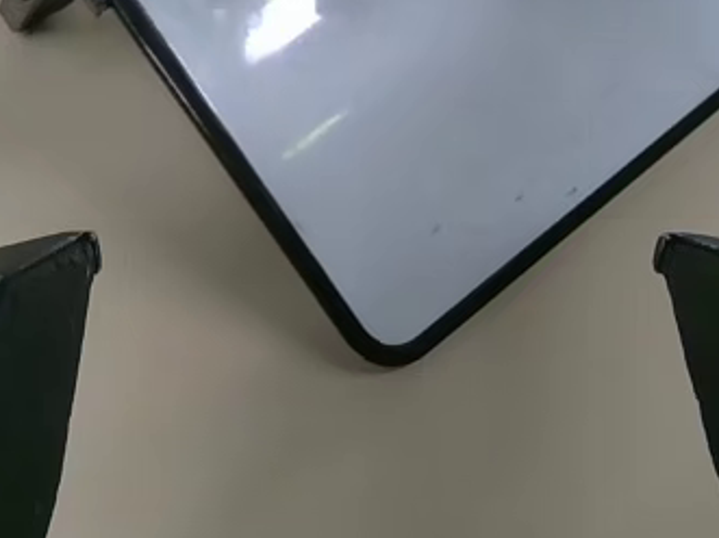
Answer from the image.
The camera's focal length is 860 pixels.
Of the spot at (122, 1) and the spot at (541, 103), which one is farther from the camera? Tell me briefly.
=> Looks like the spot at (541, 103).
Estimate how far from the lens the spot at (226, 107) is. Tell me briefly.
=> Its depth is about 7.2 inches.
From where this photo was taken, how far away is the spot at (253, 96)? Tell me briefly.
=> 7.3 inches from the camera.
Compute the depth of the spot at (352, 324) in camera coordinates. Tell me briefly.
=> Maybe 7.5 inches.
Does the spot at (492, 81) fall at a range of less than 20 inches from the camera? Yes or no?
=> Yes
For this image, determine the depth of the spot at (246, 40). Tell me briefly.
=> It's 7.2 inches away.
